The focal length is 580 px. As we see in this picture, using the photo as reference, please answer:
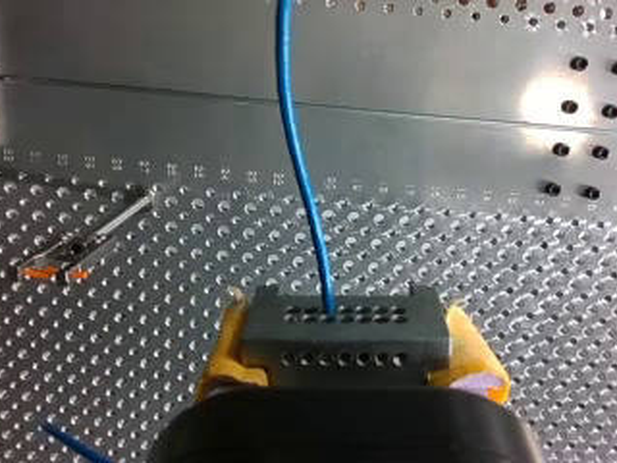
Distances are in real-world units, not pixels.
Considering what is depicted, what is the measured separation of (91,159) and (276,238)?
14.9 centimetres

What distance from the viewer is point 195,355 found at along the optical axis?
48.6cm

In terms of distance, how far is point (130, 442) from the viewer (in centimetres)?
51.3

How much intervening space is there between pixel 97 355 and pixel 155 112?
0.209m

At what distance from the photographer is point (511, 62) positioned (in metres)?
0.410

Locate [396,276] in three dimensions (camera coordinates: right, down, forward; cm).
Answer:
(7.0, 3.6, 45.9)

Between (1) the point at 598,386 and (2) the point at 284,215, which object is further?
(1) the point at 598,386

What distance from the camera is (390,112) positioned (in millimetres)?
425

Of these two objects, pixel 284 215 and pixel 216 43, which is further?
pixel 284 215

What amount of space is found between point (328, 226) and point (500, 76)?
0.545 ft

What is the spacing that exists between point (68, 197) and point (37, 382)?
16.6 centimetres

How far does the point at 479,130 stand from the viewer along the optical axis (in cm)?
42.4

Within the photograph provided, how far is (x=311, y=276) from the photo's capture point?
46.4cm

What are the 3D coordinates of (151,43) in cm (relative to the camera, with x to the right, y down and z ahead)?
(-10.9, -13.1, 41.7)

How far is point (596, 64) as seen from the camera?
408mm

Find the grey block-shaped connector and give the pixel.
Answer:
[346,334]

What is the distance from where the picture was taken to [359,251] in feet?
1.492

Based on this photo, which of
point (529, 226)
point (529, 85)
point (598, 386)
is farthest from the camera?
point (598, 386)
